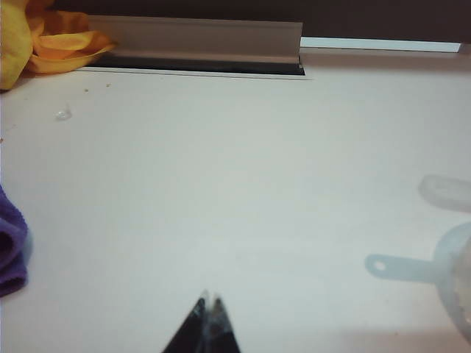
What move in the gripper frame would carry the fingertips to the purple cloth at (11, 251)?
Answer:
left 14.7 cm, down 7.4 cm, forward 10.7 cm
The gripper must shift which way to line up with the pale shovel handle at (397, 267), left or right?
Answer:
right
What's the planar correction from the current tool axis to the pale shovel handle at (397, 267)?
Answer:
right 12.3 cm, down 9.8 cm
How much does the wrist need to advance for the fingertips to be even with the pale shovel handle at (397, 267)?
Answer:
12.1 cm
